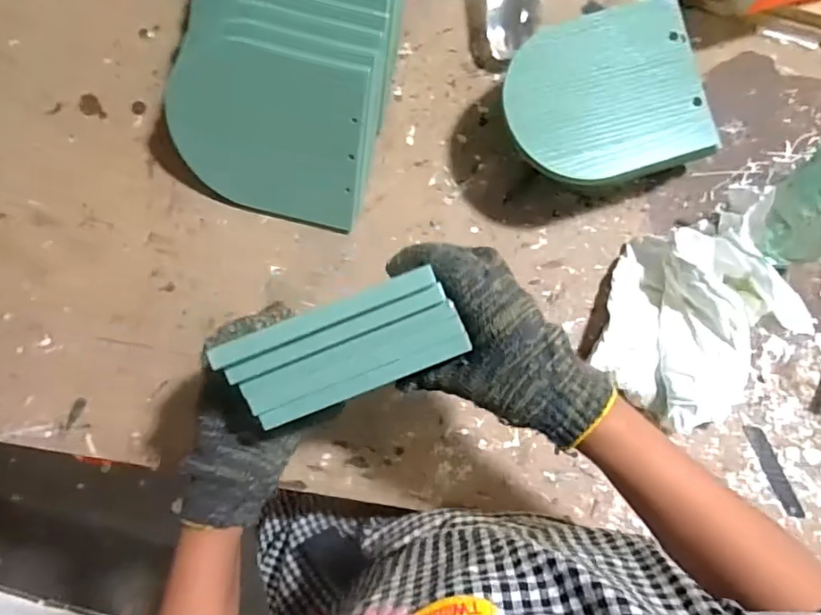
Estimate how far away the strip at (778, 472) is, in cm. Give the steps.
Edges: (751, 425), (798, 519)
Real size ≈ 10.4 cm
Size in the image = √((798 − 751)² + (519 − 425)²) = 105 px
Focal length ≈ 570 px
Depth = focal length × real size ÷ size in the image = 570 × 10.4 ÷ 105 = 56.5 cm
